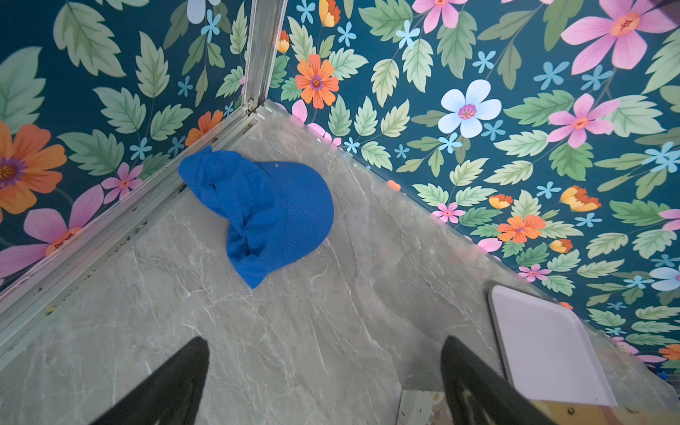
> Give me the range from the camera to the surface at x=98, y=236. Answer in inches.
about 11.2 inches
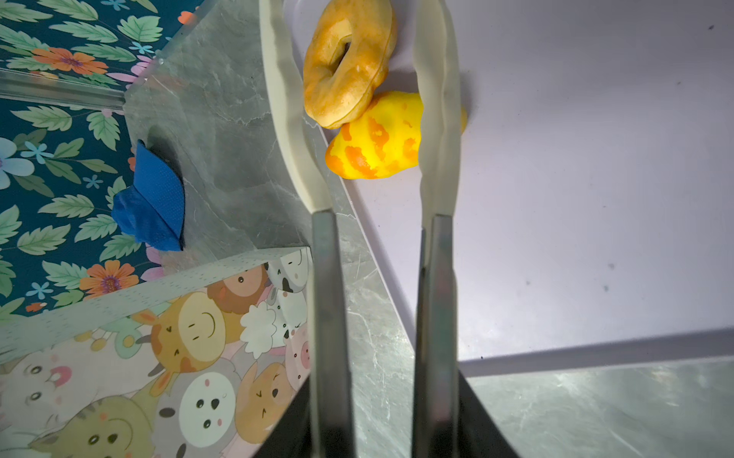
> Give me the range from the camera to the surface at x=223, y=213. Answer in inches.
about 16.0 inches
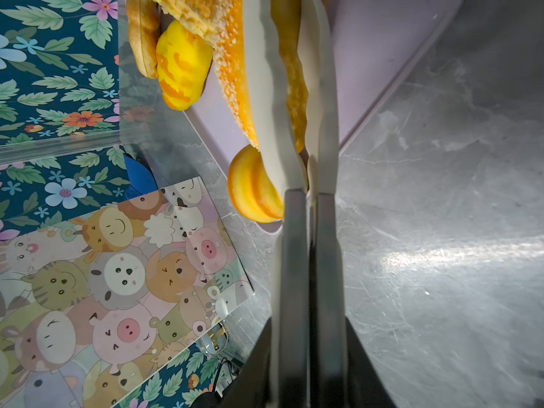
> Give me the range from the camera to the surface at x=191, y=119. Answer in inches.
about 13.0 inches
